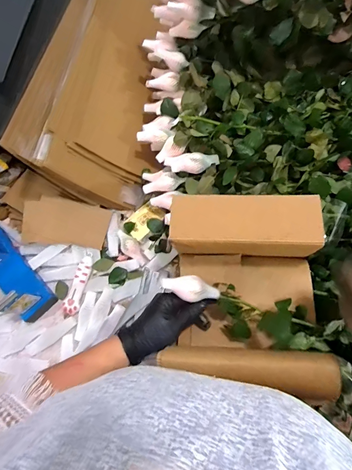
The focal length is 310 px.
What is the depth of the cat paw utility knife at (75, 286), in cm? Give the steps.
Opposite edges: (87, 255), (67, 316)
Actual size across the view ≈ 12.0 cm
Size in pixels = √((87 − 67)² + (316 − 255)²) = 64 px
Depth = focal length × actual size / size in pixels = 310 × 12.0 / 64 = 58.1 cm
